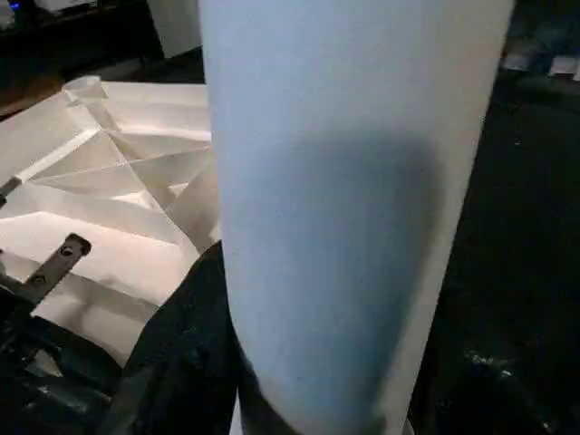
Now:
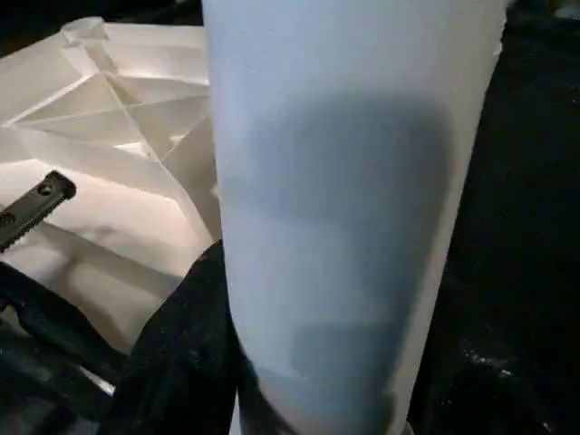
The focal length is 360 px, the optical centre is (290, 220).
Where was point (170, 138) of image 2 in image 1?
[172, 189]
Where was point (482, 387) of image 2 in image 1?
on the gripper
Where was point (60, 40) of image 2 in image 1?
[61, 99]
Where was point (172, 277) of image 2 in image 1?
hidden
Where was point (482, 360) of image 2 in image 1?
on the gripper
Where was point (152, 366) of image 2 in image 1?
on the gripper
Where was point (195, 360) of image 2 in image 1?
on the gripper
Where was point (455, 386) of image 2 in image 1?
on the gripper
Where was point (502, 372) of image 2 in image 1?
on the gripper
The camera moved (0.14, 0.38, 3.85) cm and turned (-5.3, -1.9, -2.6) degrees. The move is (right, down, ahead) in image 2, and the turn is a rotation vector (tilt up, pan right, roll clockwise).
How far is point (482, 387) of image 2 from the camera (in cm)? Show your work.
In image 1: it moves with the camera, so can't triangulate
Depth: about 6.0 cm
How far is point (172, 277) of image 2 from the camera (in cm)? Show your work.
In image 1: hidden, so can't triangulate
Depth: about 24.3 cm
